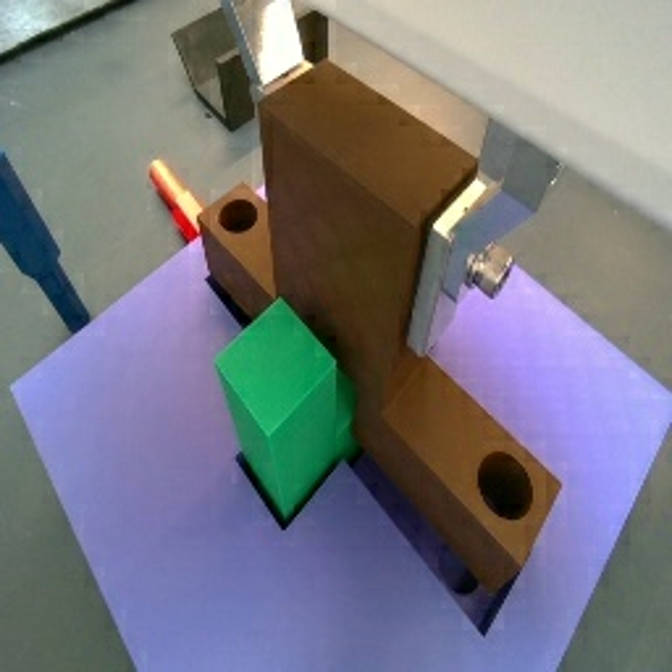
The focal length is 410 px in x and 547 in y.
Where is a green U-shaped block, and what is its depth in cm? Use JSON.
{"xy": [282, 387], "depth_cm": 13.3}
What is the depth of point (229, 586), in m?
0.16
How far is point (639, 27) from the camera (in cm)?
5.2
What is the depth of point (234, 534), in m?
0.17
